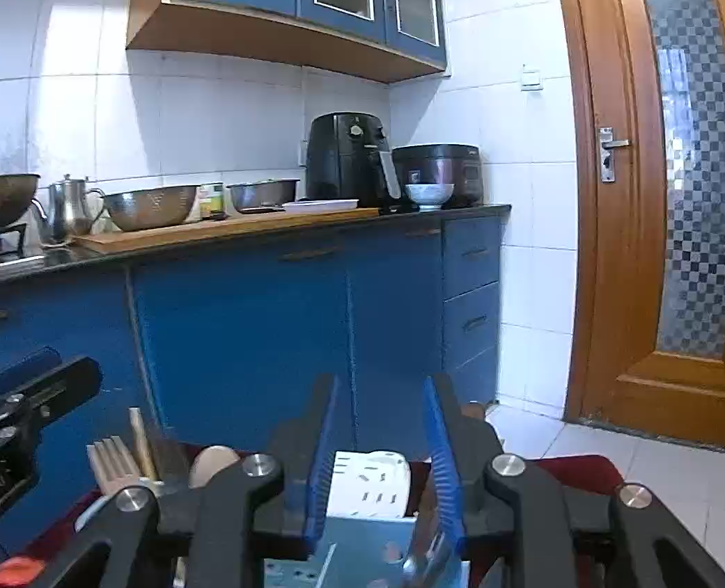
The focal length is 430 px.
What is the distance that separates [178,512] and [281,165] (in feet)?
4.680

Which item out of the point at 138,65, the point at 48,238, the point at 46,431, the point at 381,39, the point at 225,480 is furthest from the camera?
the point at 381,39

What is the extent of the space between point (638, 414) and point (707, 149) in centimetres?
93.3

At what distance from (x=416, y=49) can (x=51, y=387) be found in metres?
1.547

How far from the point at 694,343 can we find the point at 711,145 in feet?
2.111

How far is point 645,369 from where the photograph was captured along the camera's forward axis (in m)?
1.217

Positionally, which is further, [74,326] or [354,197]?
[354,197]

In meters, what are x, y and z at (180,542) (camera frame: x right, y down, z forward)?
(-0.035, 0.048, 0.066)

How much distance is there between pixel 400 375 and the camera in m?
1.153

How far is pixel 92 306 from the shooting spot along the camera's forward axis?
0.563 m

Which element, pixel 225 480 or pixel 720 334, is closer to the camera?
pixel 225 480

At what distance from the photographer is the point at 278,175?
4.555ft

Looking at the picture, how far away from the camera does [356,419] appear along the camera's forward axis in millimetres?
1041

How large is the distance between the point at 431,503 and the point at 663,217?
1340 mm

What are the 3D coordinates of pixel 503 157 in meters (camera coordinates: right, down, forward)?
(0.514, -0.498, 1.446)

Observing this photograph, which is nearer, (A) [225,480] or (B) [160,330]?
(A) [225,480]

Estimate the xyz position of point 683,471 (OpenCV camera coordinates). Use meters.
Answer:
(1.024, 0.590, 0.999)

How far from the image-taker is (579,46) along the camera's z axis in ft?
3.707

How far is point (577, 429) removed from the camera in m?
1.390

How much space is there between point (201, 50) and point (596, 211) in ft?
4.468

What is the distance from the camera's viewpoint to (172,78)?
1051mm

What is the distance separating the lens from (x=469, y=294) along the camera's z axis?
54.39 inches

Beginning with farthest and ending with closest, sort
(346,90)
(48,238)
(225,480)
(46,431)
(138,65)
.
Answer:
1. (346,90)
2. (138,65)
3. (48,238)
4. (46,431)
5. (225,480)
